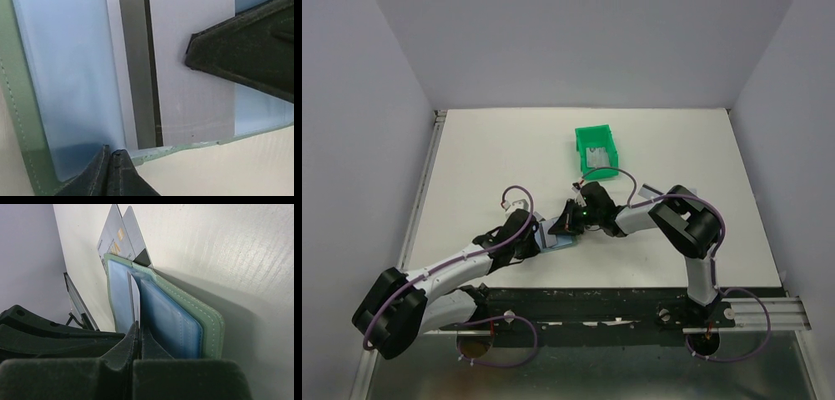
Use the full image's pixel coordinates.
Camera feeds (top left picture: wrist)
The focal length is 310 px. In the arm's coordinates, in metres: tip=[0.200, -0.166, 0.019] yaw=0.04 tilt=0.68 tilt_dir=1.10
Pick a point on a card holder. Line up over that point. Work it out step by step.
Card holder: pixel (69, 81)
Going straight down, the gripper lands at: (113, 155)
Offset right in the image ≈ -0.020 m
Offset up in the image ≈ 0.038 m
Image right, in the arm's axes = (cos(yaw), sin(yaw)) = (cos(0.04), sin(0.04)) = (0.999, 0.040)
Image up, in the arm's axes = (-sin(yaw), cos(yaw)) = (-0.040, 0.999)
Move = offset right × image right + offset up × image up = -0.020 × (0.999, 0.040) + 0.038 × (-0.040, 0.999) = (-0.022, 0.037) m
Goal = tip + move = (0.200, -0.166) + (-0.022, 0.037) = (0.178, -0.129) m
Length of the move = √((-0.022)² + 0.037²) = 0.043 m
Lined up already (within 0.02 m)? 0.043 ≥ 0.02, so no
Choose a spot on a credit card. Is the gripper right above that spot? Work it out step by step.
Credit card: pixel (180, 2)
Going straight down, the gripper lands at: (113, 155)
Offset right in the image ≈ 0.030 m
Offset up in the image ≈ 0.070 m
Image right, in the arm's axes = (cos(yaw), sin(yaw)) = (cos(0.04), sin(0.04)) = (0.999, 0.040)
Image up, in the arm's axes = (-sin(yaw), cos(yaw)) = (-0.040, 0.999)
Move = offset right × image right + offset up × image up = 0.030 × (0.999, 0.040) + 0.070 × (-0.040, 0.999) = (0.027, 0.071) m
Goal = tip + move = (0.200, -0.166) + (0.027, 0.071) = (0.227, -0.095) m
Length of the move = √(0.027² + 0.071²) = 0.076 m
Lined up (within 0.02 m)? 0.076 ≥ 0.02, so no
